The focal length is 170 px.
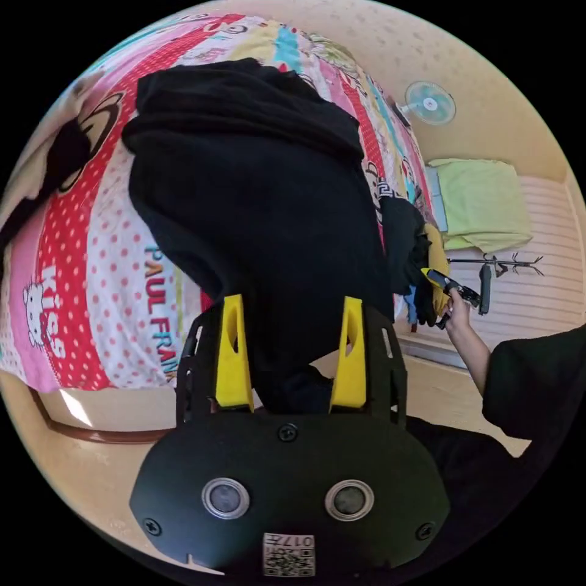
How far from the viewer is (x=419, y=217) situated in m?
0.48

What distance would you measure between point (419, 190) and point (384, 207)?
1.850 feet

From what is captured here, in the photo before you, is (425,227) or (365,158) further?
(425,227)

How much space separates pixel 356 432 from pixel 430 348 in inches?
94.73

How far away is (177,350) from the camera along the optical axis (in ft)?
0.61

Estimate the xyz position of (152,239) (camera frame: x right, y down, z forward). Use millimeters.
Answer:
(-173, -71, 155)

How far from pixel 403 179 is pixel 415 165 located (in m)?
0.42

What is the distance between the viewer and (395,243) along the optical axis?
0.44 metres

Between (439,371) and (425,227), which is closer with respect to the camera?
(425,227)

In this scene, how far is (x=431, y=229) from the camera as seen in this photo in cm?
55.7

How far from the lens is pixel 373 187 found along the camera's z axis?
0.43m

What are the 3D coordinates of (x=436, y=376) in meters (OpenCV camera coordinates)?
(1.424, 0.794, 1.291)

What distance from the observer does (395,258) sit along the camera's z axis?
0.45 m

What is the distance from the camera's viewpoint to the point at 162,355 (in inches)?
6.92

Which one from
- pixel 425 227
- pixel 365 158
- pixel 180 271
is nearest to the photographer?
pixel 180 271

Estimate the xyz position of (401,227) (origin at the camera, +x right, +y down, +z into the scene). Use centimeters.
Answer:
(31.6, -21.3, 43.4)

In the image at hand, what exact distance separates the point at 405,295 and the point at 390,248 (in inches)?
7.61

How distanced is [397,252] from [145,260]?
0.56m

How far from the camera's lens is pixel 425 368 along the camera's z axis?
4.963 ft

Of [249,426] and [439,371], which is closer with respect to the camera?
[249,426]

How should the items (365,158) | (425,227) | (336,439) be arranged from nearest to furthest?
(336,439) < (365,158) < (425,227)

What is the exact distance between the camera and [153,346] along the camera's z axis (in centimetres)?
16.6

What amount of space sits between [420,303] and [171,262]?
2.499 feet
